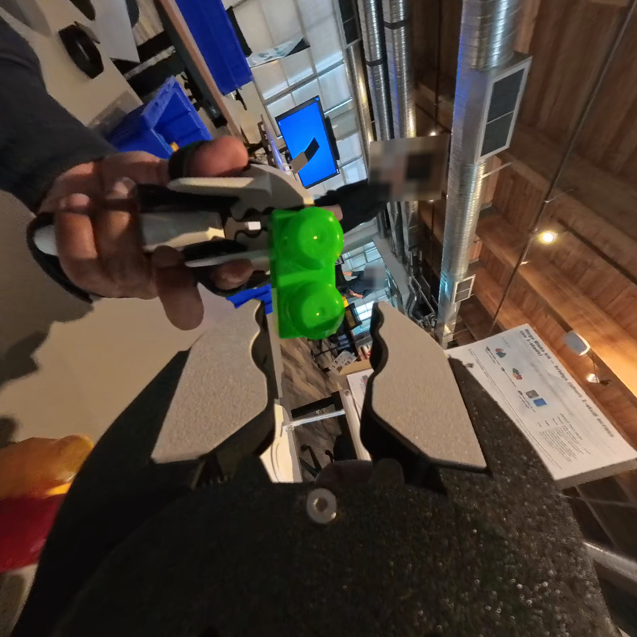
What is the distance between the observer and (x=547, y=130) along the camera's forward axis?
2730 millimetres

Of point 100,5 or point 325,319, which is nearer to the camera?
point 325,319

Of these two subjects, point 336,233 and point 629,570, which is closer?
point 336,233

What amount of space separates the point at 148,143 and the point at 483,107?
2.915 m

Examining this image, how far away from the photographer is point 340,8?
4.642m

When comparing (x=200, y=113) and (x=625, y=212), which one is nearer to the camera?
(x=625, y=212)

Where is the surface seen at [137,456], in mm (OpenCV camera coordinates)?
(-41, 31, 61)

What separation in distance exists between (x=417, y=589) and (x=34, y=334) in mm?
303

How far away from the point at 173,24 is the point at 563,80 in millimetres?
3210

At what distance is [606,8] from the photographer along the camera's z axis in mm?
1944

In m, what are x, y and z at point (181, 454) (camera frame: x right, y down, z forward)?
(-0.032, 0.031, 0.062)

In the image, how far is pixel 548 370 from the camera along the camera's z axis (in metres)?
0.558

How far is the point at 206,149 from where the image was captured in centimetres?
14.7

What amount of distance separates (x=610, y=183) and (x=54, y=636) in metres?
3.559

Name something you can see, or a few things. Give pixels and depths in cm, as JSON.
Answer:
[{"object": "bench", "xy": [86, 362], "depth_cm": 24.7}]

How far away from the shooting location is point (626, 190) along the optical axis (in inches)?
85.97

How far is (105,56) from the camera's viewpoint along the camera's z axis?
1.600 feet

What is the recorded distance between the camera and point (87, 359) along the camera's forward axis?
0.248 m
